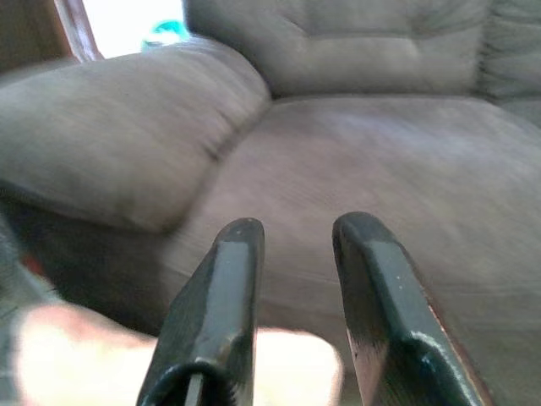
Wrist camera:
how far away is point (248, 79) from the camera in this shot
Options: 209.6 cm | 363.7 cm | 120.8 cm | 69.6 cm
Answer:
69.6 cm
Give the depth of point (59, 30) relative to the camera.
Options: 211.8 cm | 113.2 cm
Answer:
113.2 cm
What's the distance to point (492, 157) from the camera position?
Options: 24.8 cm | 42.4 cm
Answer:
42.4 cm
camera to point (286, 161) distance pls
Options: 44.9 cm | 10.4 cm | 21.6 cm
Answer:
44.9 cm
Which one is closer up, point (466, 49) or point (384, 161)?
Options: point (466, 49) | point (384, 161)
Answer:
point (384, 161)
Depth reading at point (297, 153)?
Options: 46.0 cm | 32.6 cm
Answer:
46.0 cm
